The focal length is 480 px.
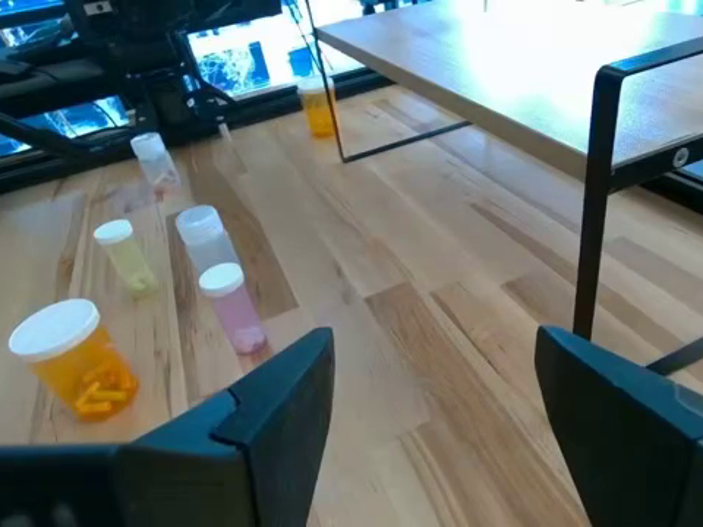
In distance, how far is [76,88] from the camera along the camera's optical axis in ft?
2.305

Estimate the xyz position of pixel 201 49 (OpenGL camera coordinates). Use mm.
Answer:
(-231, 334, -759)

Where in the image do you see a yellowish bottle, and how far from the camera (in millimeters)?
(125, 256), 392 millimeters

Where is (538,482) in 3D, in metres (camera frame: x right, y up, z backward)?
(0.091, -0.106, -0.220)

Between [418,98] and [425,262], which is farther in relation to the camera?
[418,98]

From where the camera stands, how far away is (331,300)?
36.1 cm

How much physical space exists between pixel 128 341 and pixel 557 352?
348 mm

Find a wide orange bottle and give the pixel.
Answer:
(73, 359)

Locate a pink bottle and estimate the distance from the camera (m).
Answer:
(232, 306), 0.306 m

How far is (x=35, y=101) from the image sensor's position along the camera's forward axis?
69.9 cm

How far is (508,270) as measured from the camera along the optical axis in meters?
0.349

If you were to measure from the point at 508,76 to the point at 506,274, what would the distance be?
0.486 ft

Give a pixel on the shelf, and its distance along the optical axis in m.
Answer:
[535, 66], 0.262 m

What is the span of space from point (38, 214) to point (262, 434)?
64.1 cm

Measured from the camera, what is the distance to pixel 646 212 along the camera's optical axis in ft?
1.230

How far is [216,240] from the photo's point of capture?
1.241ft

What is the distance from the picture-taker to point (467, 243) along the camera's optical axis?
38.6 cm

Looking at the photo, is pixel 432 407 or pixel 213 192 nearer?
pixel 432 407

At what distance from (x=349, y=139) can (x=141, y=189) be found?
0.263m

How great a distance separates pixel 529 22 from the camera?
0.358 m

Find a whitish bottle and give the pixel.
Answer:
(201, 233)
